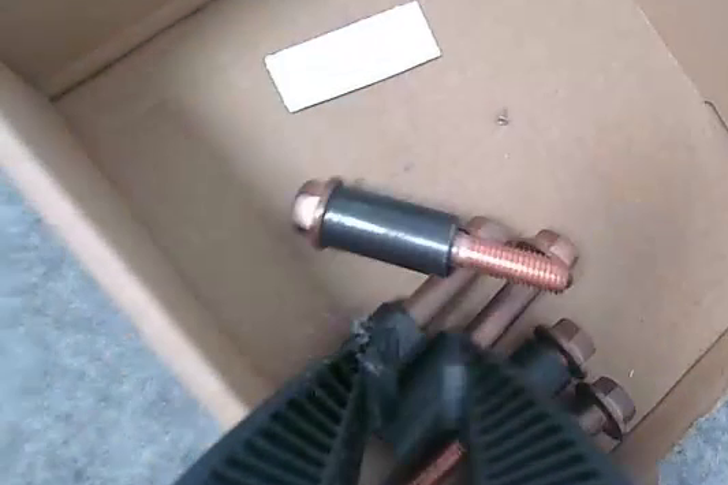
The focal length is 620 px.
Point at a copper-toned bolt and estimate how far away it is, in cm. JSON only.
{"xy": [608, 406], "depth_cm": 18.5}
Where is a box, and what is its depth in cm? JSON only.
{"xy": [672, 68], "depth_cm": 22.1}
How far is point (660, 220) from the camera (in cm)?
21.5
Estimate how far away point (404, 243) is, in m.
0.169
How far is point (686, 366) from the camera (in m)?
0.214
